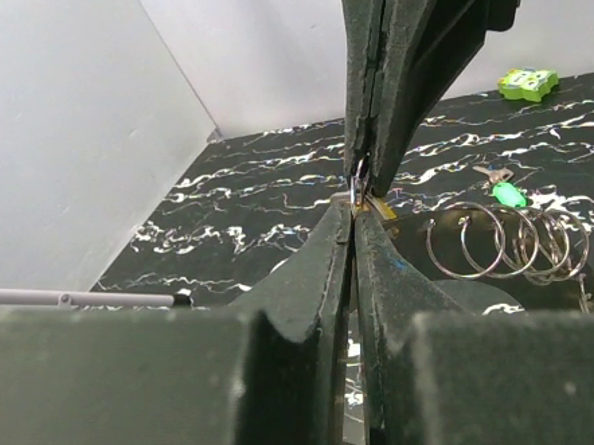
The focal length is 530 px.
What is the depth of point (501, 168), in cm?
61.3
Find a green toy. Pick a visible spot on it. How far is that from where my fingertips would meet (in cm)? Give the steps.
Where the fingertips would meet: pixel (353, 219), depth: about 14.9 cm
Green toy: pixel (528, 84), depth: about 70.1 cm
Forward = object depth - fingertip depth = 70.1 - 14.9 = 55.2 cm
Right of the fingertips: about 22.7 cm
Down from the fingertips: about -11.3 cm
Straight-line distance = sqrt(forward^2 + right^2 + down^2) = sqrt(55.2^2 + 22.7^2 + (-11.3)^2) = 60.7 cm
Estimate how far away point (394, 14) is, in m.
0.143
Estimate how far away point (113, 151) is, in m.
0.806
